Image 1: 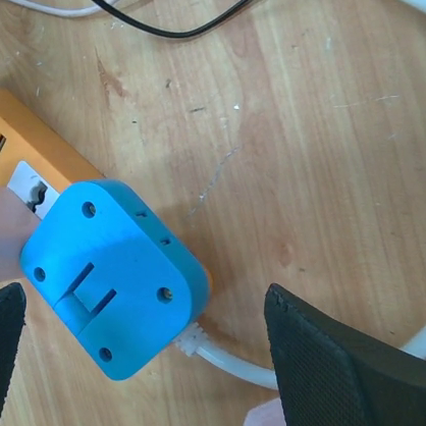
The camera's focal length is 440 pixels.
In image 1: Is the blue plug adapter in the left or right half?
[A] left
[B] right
A

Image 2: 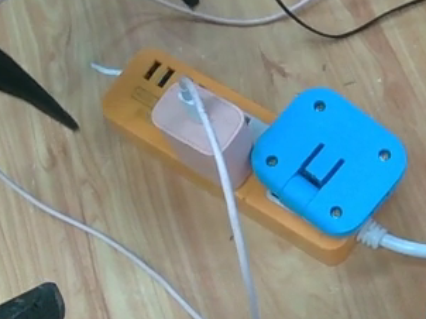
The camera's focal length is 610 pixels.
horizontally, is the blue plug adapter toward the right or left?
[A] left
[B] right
B

